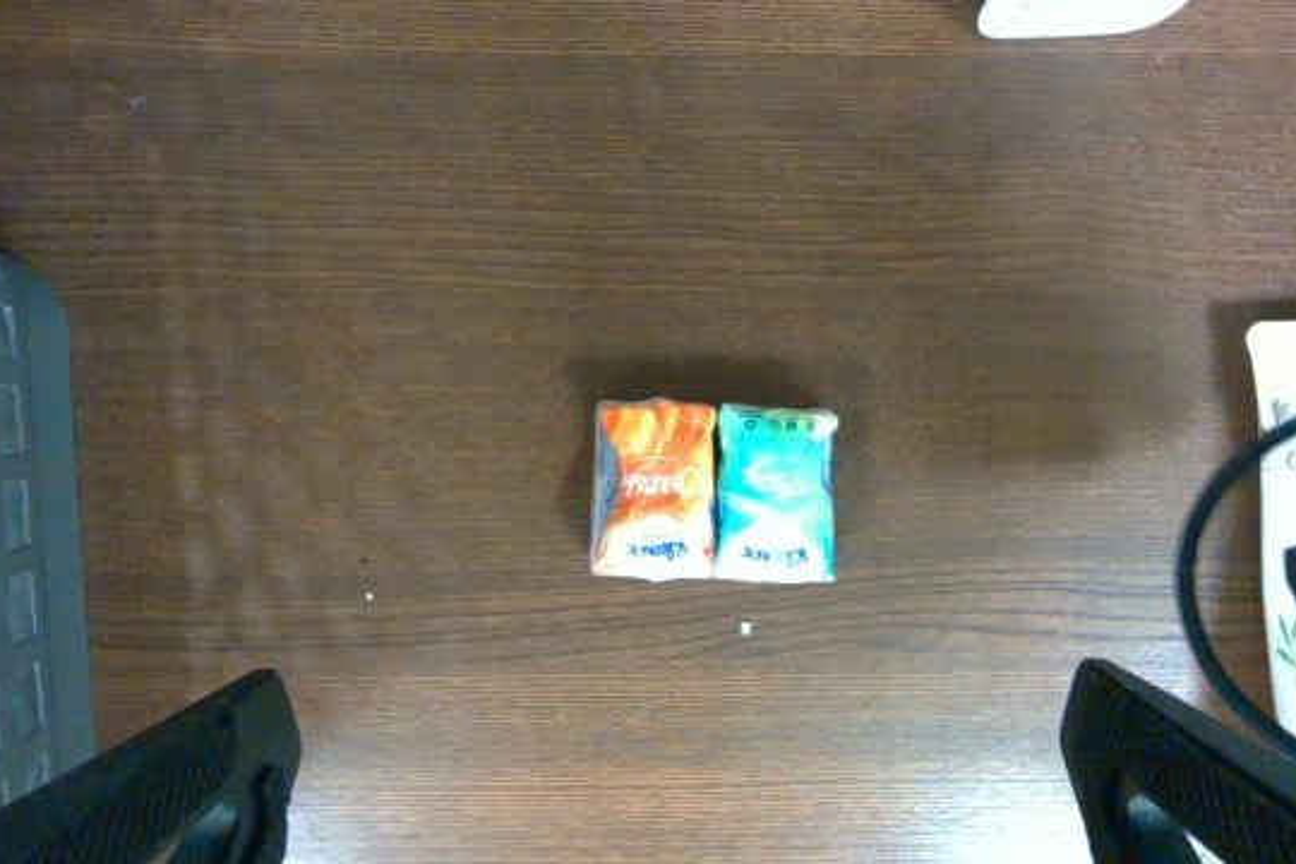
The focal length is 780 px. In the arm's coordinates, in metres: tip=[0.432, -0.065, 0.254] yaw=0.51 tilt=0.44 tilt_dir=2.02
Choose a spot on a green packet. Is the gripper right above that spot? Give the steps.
Green packet: at (776, 440)
Spot straight below the gripper: (668, 504)
Error right in the image ≈ 0.045 m
Error up in the image ≈ 0.027 m
Image right, in the arm's axes = (cos(yaw), sin(yaw)) = (cos(0.51), sin(0.51)) = (0.873, 0.488)
Image up, in the arm's axes = (-sin(yaw), cos(yaw)) = (-0.488, 0.873)
Move = error right × image right + error up × image up = 0.045 × (0.873, 0.488) + 0.027 × (-0.488, 0.873) = (0.026, 0.046) m
New position = tip + move = (0.432, -0.065) + (0.026, 0.046) = (0.458, -0.019) m
Distance to move = √(0.026² + 0.046²) = 0.053 m
Lined up (within 0.02 m)? 0.053 ≥ 0.02, so no
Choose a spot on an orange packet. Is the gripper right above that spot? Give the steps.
Orange packet: at (654, 454)
Spot straight below the gripper: (668, 504)
Error right in the image ≈ -0.006 m
Error up in the image ≈ 0.020 m
Image right, in the arm's axes = (cos(yaw), sin(yaw)) = (cos(0.51), sin(0.51)) = (0.873, 0.488)
Image up, in the arm's axes = (-sin(yaw), cos(yaw)) = (-0.488, 0.873)
Move = error right × image right + error up × image up = -0.006 × (0.873, 0.488) + 0.020 × (-0.488, 0.873) = (-0.015, 0.015) m
New position = tip + move = (0.432, -0.065) + (-0.015, 0.015) = (0.417, -0.050) m
Distance to move = √((-0.015)² + 0.015²) = 0.021 m
Lined up (within 0.02 m)? 0.021 ≥ 0.02, so no
